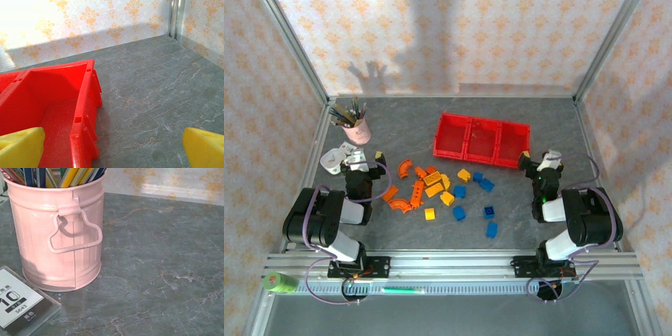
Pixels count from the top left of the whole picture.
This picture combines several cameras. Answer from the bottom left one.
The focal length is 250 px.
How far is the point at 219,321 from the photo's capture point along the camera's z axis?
242mm

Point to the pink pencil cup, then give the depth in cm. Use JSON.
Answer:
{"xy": [61, 239], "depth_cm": 21.8}

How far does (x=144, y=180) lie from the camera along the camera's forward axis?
0.479m

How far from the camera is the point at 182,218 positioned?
0.405 meters

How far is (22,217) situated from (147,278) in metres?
0.151

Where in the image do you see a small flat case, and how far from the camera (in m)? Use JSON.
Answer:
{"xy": [14, 306], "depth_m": 0.225}

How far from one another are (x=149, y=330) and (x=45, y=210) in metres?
0.140

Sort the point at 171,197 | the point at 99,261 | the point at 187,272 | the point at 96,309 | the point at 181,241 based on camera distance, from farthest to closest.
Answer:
the point at 171,197 > the point at 181,241 > the point at 187,272 > the point at 99,261 > the point at 96,309

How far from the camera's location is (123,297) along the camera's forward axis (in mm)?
258

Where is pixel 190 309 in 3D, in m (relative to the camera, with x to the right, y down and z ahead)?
(0.078, 0.057, 0.252)

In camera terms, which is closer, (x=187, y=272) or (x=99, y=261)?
(x=99, y=261)

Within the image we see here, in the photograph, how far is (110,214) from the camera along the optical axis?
400mm

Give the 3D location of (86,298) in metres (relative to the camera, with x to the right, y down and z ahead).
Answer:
(-0.027, 0.048, 0.253)

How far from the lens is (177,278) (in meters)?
0.288

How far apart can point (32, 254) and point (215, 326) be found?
18.5cm

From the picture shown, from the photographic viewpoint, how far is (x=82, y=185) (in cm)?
19.6

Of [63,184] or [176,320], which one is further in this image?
[176,320]

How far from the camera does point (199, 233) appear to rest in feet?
1.217
